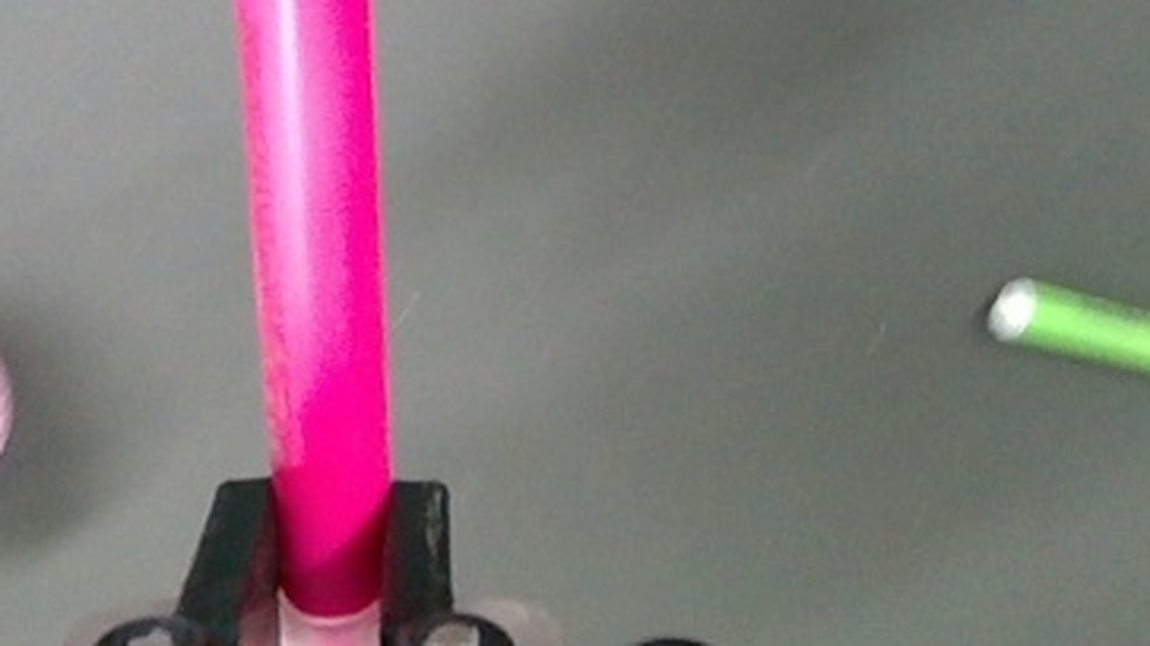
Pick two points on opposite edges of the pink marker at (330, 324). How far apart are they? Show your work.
Real span ≈ 1.5 cm
Edges: (260, 329), (380, 321)
Apparent span = √((380 - 260)² + (329 - 321)²) = 120 px
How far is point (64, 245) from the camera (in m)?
0.384
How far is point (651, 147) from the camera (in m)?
0.389
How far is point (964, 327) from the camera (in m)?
0.419
